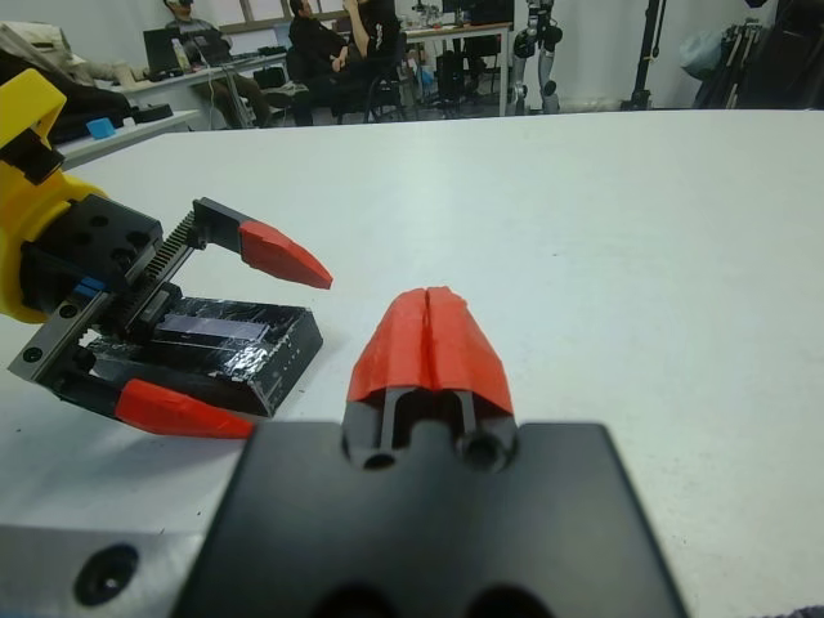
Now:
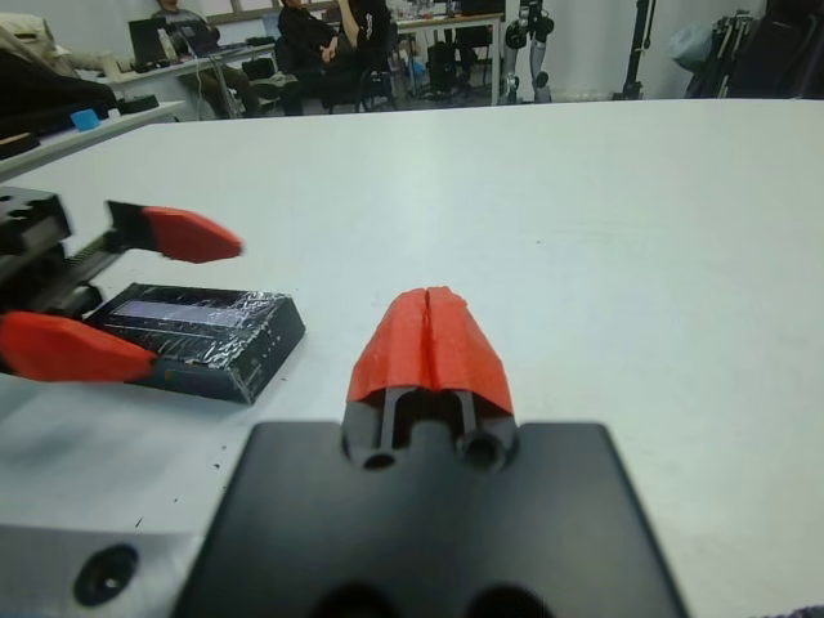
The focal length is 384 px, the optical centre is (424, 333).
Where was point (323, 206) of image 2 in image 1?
[337, 218]
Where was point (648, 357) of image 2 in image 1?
[659, 371]
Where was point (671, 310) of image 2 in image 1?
[681, 325]
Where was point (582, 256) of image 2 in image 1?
[593, 269]
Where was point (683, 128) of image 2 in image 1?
[691, 138]
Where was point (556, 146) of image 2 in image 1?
[566, 157]
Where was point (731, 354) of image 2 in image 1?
[742, 369]
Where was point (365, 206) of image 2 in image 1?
[377, 218]
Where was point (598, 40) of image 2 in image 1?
[605, 46]
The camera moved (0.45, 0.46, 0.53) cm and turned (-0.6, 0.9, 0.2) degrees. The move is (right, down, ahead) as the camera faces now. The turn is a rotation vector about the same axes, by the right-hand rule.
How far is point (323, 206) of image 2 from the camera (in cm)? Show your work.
Match in image 1: (337, 218)
Lens distortion: small
With the camera's turn undone = (337, 218) rotated by (0.6, -0.9, -0.2) degrees = (330, 213)
Parallax in x = 330 - 323 = 7 px, too small to triangulate
Depth ≈ 34.6 cm
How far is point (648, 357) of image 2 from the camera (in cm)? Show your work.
Match in image 1: (659, 371)
Lens distortion: small
With the camera's turn undone = (659, 371) rotated by (0.6, -0.9, -0.2) degrees = (651, 366)
Parallax in y = 366 - 357 = 9 px, too small to triangulate
Depth ≈ 17.3 cm
